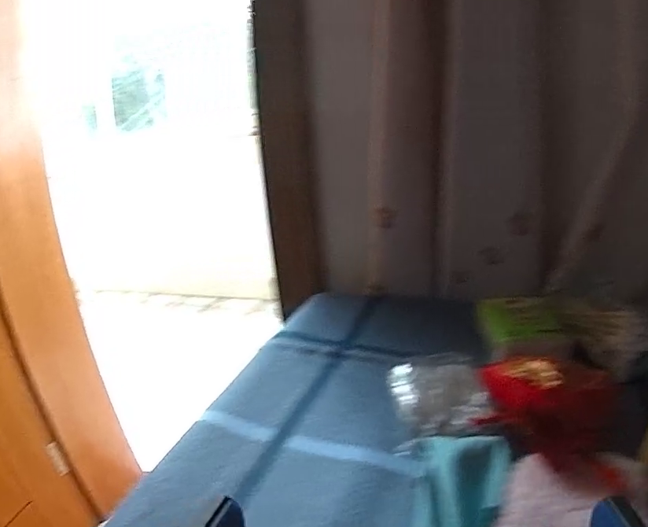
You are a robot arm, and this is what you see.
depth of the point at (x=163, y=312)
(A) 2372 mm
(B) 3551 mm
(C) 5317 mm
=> (A) 2372 mm
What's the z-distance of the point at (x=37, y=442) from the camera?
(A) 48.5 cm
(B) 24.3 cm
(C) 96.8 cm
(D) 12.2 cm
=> (C) 96.8 cm
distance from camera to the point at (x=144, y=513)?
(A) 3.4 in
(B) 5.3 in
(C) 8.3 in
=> (C) 8.3 in
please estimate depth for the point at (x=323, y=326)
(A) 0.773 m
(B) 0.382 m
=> (B) 0.382 m
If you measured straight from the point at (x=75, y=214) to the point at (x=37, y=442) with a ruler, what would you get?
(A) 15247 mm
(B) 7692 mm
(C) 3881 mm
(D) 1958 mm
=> (D) 1958 mm
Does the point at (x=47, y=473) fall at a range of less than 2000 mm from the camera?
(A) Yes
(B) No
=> (A) Yes
